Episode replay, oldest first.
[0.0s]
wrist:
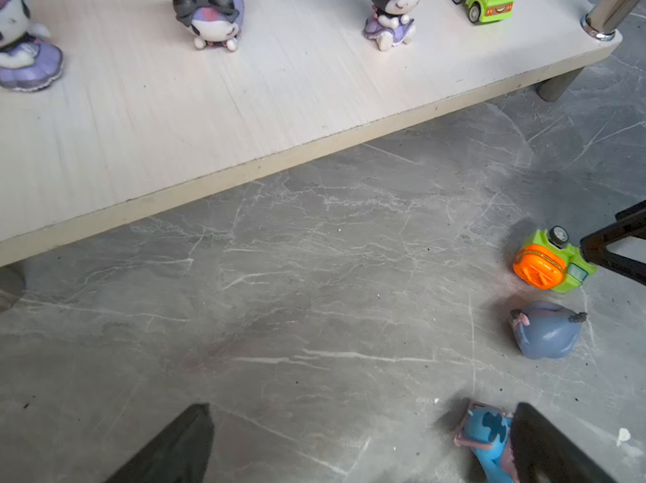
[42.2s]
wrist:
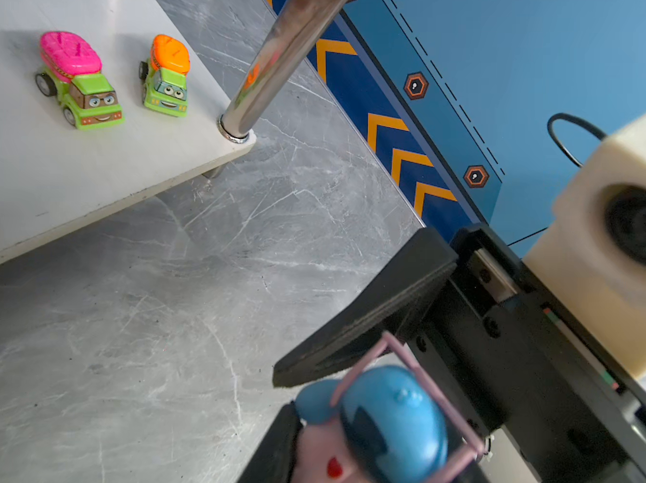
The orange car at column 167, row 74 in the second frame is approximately 3 cm in width.
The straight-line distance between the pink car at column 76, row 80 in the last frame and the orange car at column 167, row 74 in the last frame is 6 cm.
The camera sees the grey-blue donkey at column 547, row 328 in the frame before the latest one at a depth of 20 cm.
